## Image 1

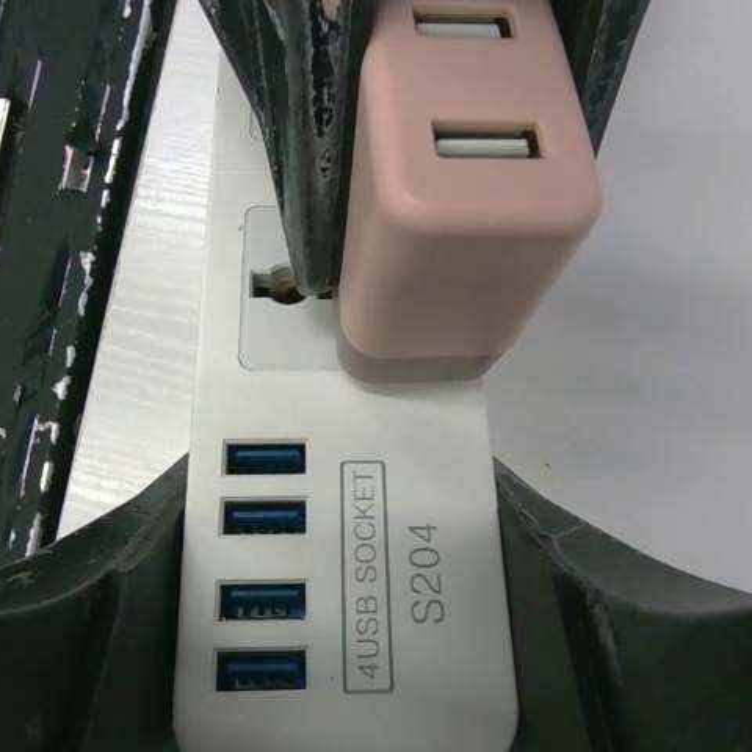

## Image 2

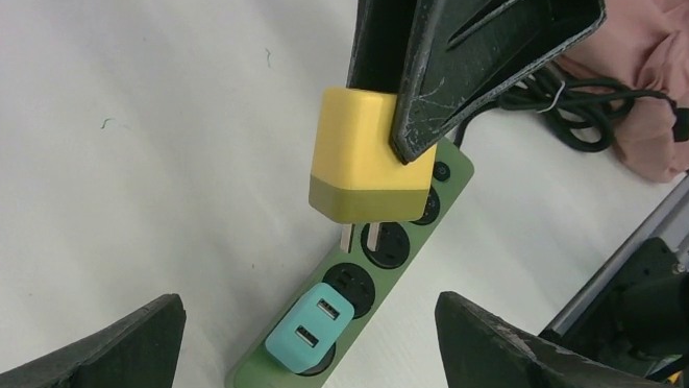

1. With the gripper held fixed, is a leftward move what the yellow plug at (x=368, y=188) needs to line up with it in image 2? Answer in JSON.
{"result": true}
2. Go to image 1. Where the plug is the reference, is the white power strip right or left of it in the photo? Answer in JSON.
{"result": "left"}
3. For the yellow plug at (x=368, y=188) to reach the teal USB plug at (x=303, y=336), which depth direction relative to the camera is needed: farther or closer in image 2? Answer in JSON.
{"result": "farther"}
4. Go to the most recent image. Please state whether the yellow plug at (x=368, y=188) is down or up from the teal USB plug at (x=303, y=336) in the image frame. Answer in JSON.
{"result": "up"}
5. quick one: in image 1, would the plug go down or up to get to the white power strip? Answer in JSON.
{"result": "down"}
